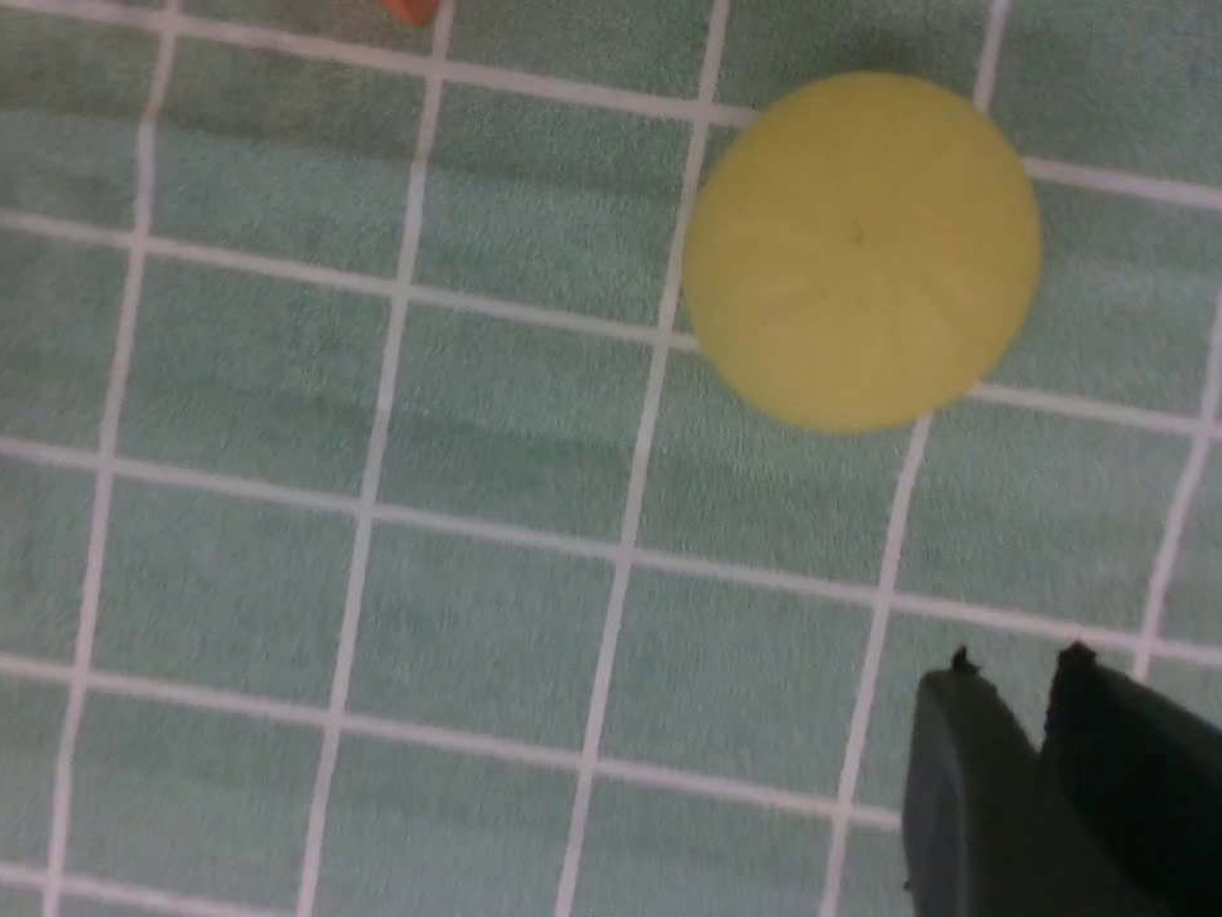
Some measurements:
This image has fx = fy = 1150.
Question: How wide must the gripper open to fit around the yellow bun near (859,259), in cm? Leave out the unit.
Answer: 6

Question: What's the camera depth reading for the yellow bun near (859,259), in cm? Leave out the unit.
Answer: 17

